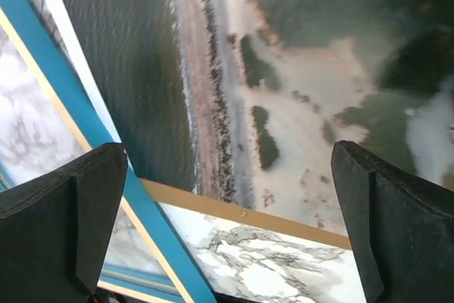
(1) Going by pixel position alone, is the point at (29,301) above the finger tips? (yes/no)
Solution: No
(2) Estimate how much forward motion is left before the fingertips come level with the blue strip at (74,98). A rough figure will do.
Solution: About 5 inches
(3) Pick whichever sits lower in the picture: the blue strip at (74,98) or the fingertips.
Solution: The fingertips
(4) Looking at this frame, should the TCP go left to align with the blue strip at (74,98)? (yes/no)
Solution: Yes
